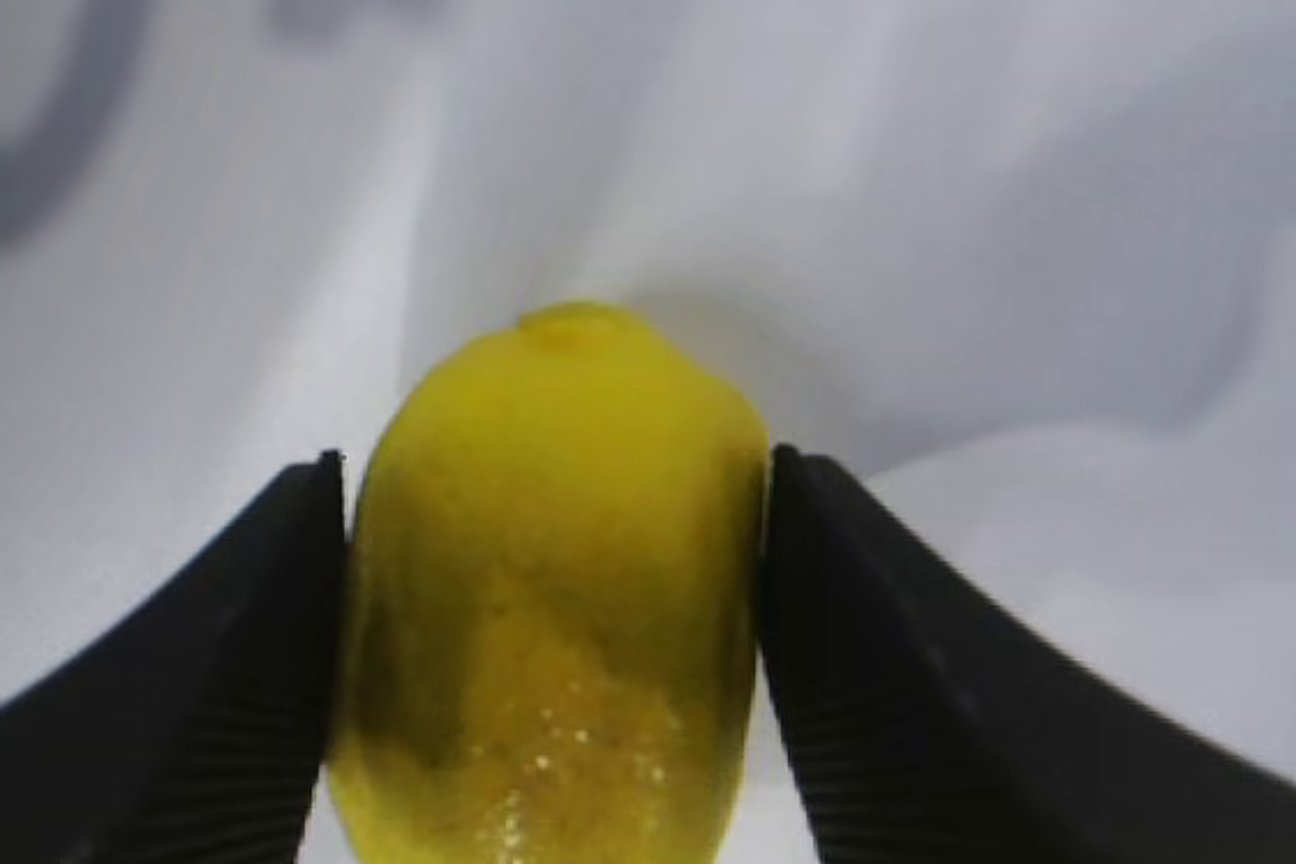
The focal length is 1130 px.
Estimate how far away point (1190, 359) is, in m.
0.129
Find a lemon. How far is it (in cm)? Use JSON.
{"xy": [544, 687], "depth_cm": 10.1}
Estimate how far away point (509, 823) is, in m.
0.102
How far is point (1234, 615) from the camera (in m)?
0.132
